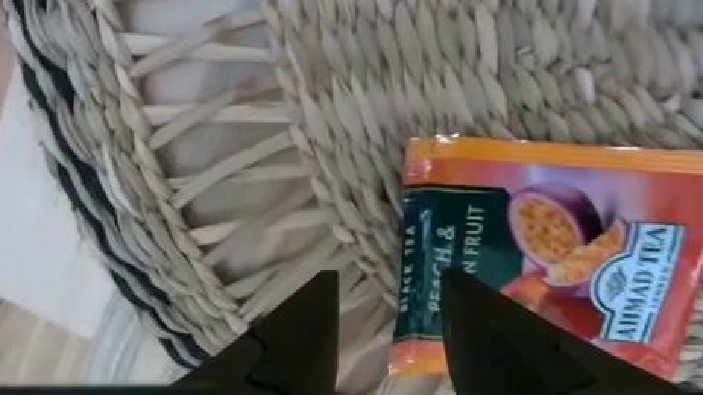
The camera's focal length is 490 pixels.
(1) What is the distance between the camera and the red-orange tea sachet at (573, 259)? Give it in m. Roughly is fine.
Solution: ~0.11 m
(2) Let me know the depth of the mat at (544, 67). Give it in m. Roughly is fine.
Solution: ~0.11 m
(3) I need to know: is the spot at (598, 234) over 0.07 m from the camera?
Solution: yes
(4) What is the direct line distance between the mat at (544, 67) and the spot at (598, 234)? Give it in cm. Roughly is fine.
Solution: ~4 cm
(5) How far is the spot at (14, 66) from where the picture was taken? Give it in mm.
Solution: ~117 mm
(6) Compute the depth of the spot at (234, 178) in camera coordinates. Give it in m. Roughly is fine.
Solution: ~0.12 m
